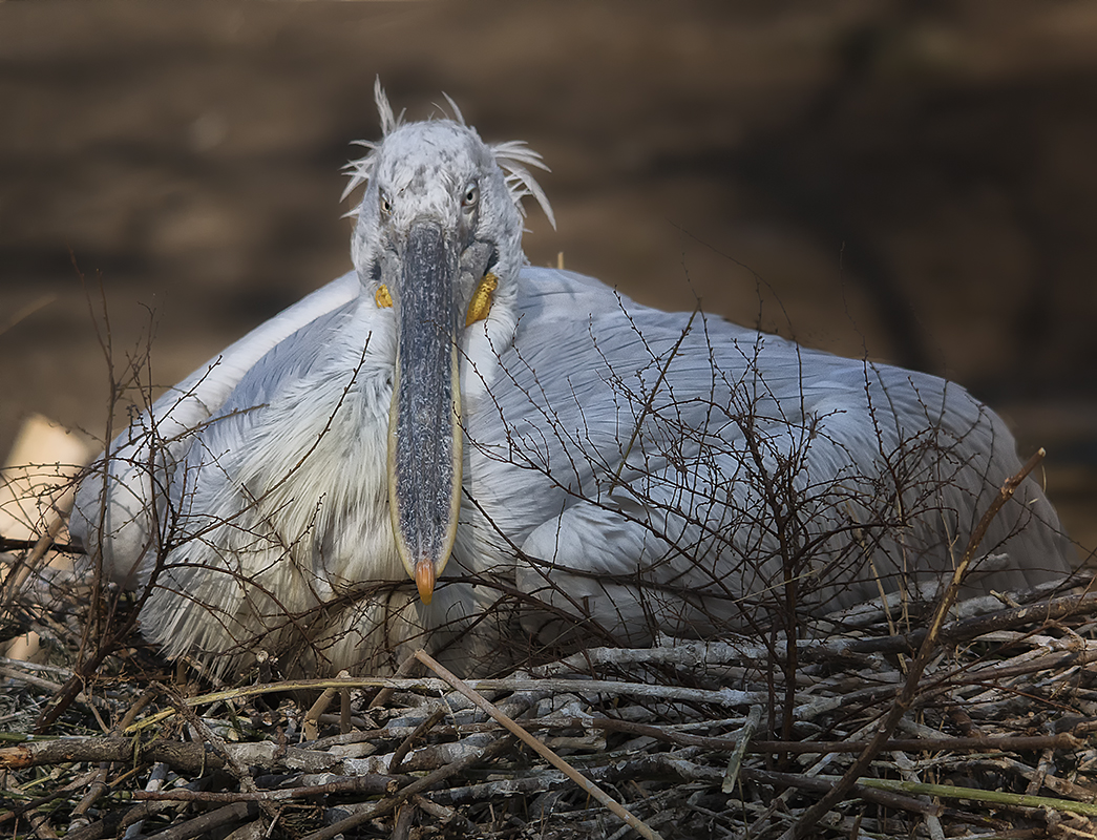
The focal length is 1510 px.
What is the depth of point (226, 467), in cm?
128.0
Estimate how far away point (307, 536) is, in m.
1.238
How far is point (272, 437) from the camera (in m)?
1.263
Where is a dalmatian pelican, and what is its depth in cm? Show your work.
Pixel: (532, 453)
Endpoints: (110, 445), (1039, 491)
Size in the image = √((1039 − 110)² + (491 − 445)²) = 930 px
Real size ≈ 77.0 cm
Depth = focal length × real size / size in the image = 1510 × 77.0 / 930 = 125.0 cm
